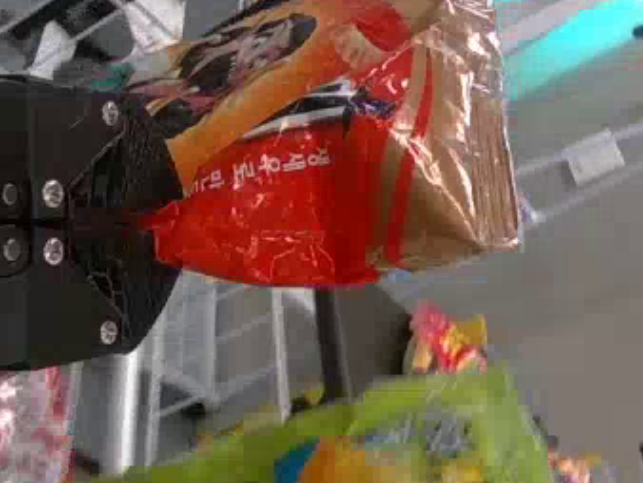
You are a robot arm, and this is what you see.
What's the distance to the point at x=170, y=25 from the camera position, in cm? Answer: Approx. 288.3 centimetres
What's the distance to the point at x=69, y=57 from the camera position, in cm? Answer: Approx. 221.6 centimetres
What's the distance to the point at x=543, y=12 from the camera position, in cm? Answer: Approx. 37.4 centimetres
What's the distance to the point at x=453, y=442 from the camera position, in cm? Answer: Approx. 27.3 centimetres
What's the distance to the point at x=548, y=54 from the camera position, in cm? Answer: Approx. 189.2 centimetres
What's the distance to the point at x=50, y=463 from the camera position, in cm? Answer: Approx. 35.2 centimetres
